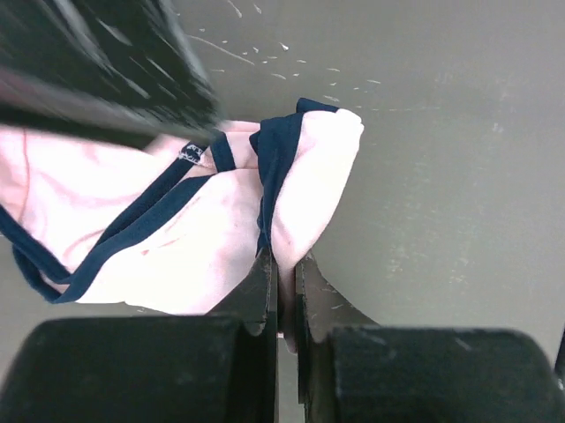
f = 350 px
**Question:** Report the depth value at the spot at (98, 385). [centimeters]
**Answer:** 3.0 centimeters

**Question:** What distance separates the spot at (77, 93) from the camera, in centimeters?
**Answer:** 7.3 centimeters

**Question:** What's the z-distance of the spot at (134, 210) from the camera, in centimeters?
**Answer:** 15.3 centimeters

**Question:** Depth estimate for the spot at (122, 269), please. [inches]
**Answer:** 6.1 inches

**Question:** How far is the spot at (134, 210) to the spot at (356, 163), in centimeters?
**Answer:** 10.1 centimeters

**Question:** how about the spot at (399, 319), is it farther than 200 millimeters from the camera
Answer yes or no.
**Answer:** no

